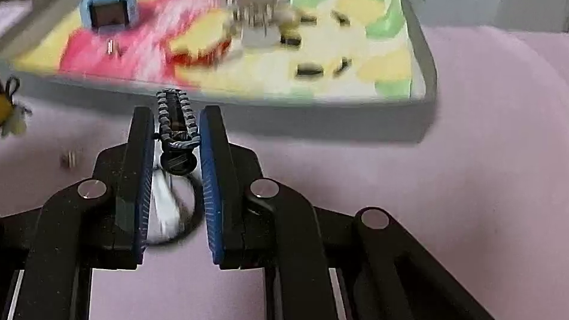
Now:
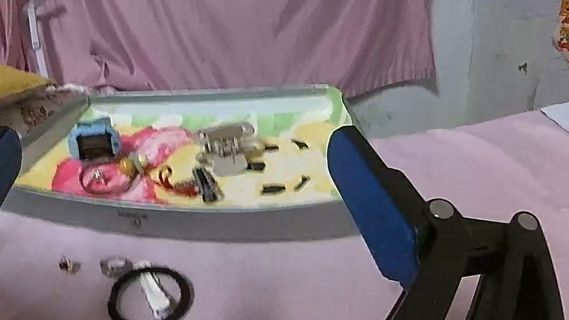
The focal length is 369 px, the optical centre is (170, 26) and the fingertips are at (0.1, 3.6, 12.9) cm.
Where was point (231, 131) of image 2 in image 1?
out of view
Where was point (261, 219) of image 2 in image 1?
[295, 115]
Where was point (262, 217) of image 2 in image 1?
[296, 113]
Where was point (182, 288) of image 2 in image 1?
[197, 195]
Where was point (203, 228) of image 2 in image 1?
[227, 119]
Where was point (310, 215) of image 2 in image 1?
[350, 117]
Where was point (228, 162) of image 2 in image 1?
[259, 35]
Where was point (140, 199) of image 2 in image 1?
[156, 78]
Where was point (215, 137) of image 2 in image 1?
[245, 4]
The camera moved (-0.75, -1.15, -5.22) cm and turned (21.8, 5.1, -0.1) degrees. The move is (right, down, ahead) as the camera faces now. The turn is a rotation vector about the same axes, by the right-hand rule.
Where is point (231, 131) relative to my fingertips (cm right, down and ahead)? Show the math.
Same point in image 1: out of view, so can't triangulate
Depth by eye ≈ 33.3 cm
Right of the camera ≈ 5.7 cm
Down from the camera ≈ 9.9 cm
From the fingertips = (right, down, depth) - fingertips = (5.7, 9.9, 33.3) - (0.1, 3.6, 12.9) = (5.6, 6.3, 20.4) cm
Between the fingers? no
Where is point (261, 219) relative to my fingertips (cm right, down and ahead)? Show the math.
Same point in image 1: (295, 115)
Lens distortion: too large to triangulate
Depth by eye ≈ 22.4 cm
Right of the camera ≈ 6.3 cm
Down from the camera ≈ 13.4 cm
From the fingertips = (right, down, depth) - fingertips = (6.3, 13.4, 22.4) - (0.1, 3.6, 12.9) = (6.2, 9.8, 9.5) cm
Between the fingers? no
